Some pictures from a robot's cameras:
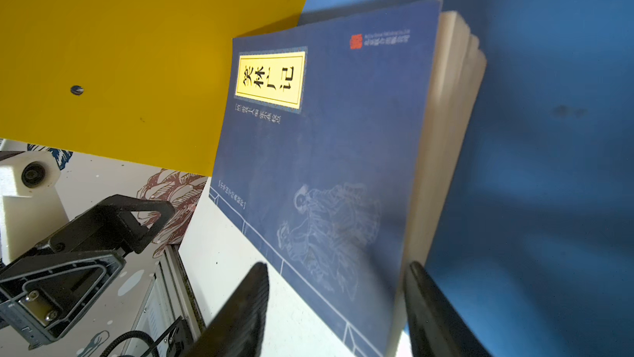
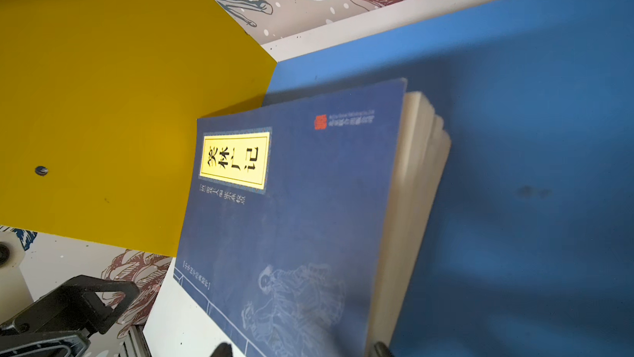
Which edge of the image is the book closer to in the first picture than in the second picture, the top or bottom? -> top
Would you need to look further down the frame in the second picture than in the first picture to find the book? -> yes
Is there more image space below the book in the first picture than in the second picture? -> yes
